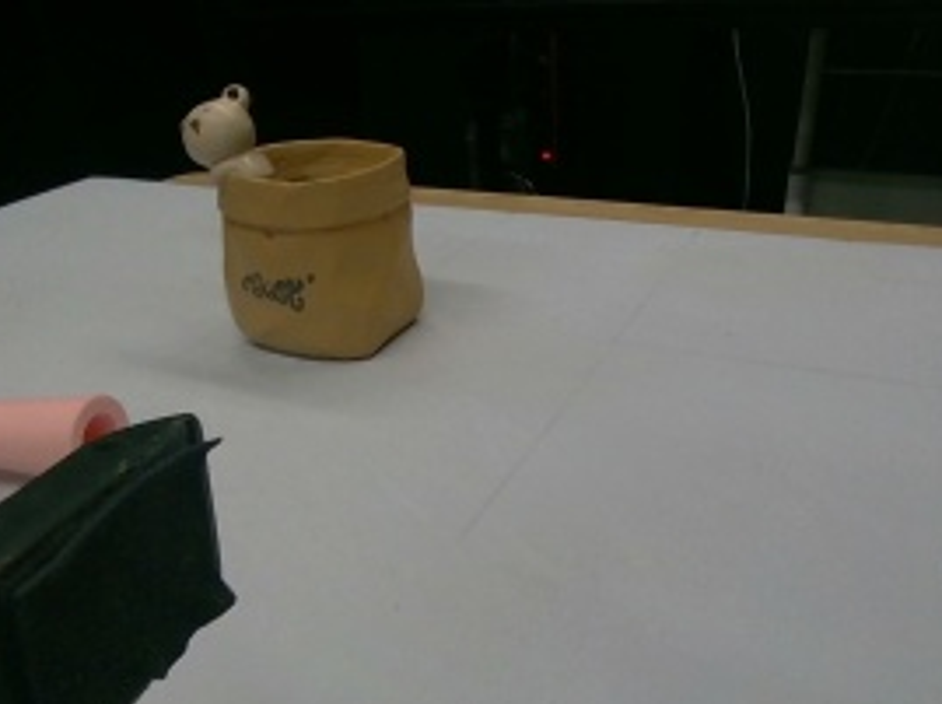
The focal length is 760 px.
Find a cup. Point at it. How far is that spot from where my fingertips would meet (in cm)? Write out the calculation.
Where the fingertips would meet: at (583, 478), depth ~ 11.2 cm
Cup: at (313, 246), depth ~ 29.4 cm
Ahead = object depth - fingertip depth = 29.4 - 11.2 = 18.2 cm
Right of the fingertips ~ -9.0 cm
Down from the fingertips ~ -7.6 cm
Total distance = sqrt(ahead**2 + right**2 + down**2) = sqrt(18.2**2 + (-9.0)**2 + (-7.6)**2) = 21.7 cm
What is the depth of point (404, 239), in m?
0.320
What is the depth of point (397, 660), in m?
0.187
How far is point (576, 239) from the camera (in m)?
0.434
